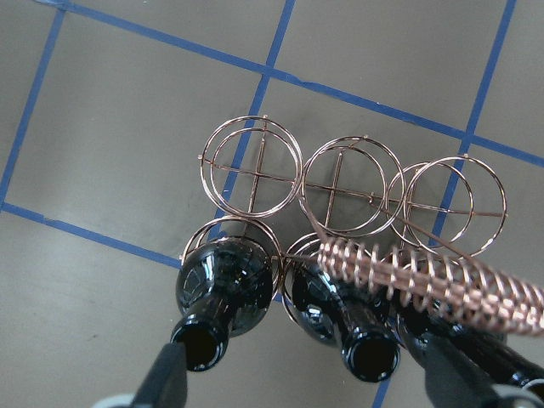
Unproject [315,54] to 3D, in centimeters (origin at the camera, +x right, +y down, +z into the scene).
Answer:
(4.3, -16.4, 43.9)

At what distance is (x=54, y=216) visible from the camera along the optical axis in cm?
44.7

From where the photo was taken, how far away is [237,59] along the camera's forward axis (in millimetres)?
440

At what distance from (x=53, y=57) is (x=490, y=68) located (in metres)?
0.491

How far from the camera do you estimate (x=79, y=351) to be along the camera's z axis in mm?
449

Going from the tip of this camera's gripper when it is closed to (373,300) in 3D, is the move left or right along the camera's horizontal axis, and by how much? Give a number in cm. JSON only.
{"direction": "right", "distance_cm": 4.8}

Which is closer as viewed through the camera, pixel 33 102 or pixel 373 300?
pixel 373 300

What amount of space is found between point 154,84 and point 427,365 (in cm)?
40.4

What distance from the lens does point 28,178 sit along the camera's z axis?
0.446 metres

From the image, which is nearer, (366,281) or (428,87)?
(366,281)

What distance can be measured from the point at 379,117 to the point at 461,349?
0.278 meters

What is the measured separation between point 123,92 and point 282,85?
0.179 metres

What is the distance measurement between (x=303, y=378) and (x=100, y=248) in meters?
0.274

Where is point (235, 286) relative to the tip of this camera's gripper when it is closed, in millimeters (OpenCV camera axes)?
(-37, -7, 85)

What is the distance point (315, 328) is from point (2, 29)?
0.475 metres

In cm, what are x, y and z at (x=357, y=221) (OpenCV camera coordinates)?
(9.0, 2.2, 44.0)

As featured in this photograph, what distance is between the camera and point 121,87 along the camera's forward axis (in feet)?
1.453

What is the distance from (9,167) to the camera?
446 millimetres

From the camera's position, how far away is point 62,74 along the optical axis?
443mm

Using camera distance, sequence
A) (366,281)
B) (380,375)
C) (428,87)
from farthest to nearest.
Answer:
(428,87), (366,281), (380,375)

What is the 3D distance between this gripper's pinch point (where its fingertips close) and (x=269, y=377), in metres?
0.320

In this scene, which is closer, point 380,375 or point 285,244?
point 380,375

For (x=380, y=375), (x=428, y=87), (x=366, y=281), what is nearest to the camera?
(x=380, y=375)

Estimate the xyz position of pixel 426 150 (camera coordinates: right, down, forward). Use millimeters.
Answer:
(167, -57, 439)

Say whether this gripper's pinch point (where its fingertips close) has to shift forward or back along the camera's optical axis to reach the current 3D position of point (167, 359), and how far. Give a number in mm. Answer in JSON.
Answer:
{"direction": "back", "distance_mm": 30}

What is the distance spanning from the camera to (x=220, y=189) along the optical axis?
44.3cm

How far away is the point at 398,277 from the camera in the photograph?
0.197 m
